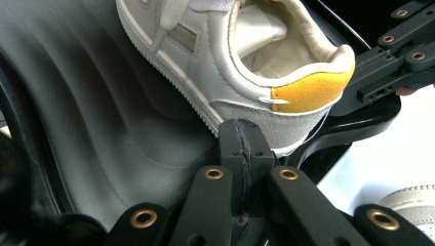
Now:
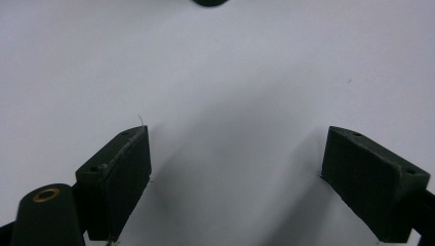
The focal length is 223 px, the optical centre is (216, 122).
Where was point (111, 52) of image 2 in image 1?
out of view
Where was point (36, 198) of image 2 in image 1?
on the gripper
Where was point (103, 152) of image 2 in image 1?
on the gripper
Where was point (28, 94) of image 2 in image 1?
out of view
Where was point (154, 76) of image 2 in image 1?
out of view
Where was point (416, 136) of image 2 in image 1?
out of view
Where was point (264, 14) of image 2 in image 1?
out of view
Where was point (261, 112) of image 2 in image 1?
out of view
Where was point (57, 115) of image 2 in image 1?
out of view
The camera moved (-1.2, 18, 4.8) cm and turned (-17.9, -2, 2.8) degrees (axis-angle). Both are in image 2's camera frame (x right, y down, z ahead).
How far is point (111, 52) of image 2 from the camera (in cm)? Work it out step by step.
Same point in image 1: out of view, so can't triangulate
Depth ≈ 14.4 cm
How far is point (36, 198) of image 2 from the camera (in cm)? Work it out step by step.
Same point in image 1: it moves with the camera, so can't triangulate
Depth ≈ 5.7 cm
